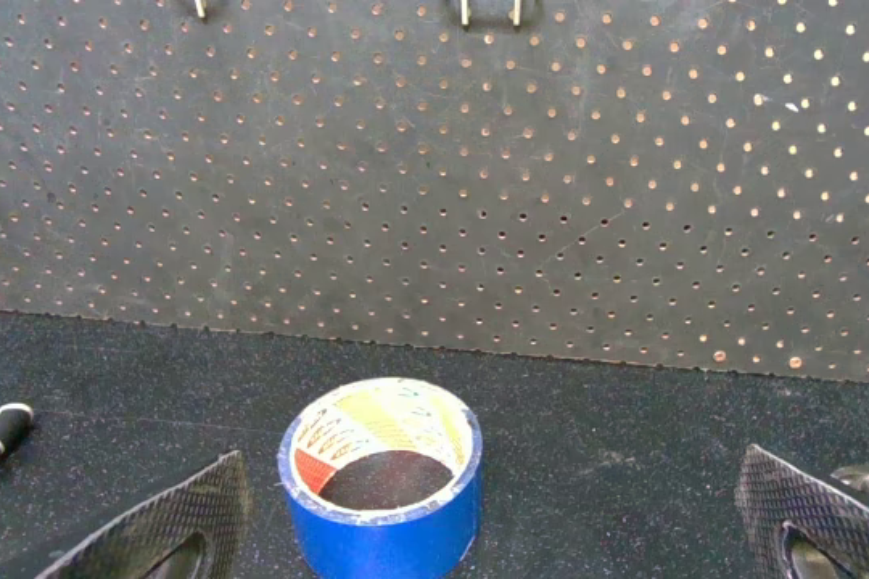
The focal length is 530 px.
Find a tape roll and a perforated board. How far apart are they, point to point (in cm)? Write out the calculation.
Tape roll: at (385, 418), depth ≈ 27.8 cm
Perforated board: at (678, 184), depth ≈ 31.4 cm
Difference in the image plane ≈ 21.3 cm
Depth difference = 31.4 - 27.8 = 3.6 cm
Distance = √(difference in the image plane² + depth difference²) = √(21.3² + 3.6²) = 21.6 cm
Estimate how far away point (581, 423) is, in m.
0.32
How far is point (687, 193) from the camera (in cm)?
31.6
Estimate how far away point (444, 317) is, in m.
0.37
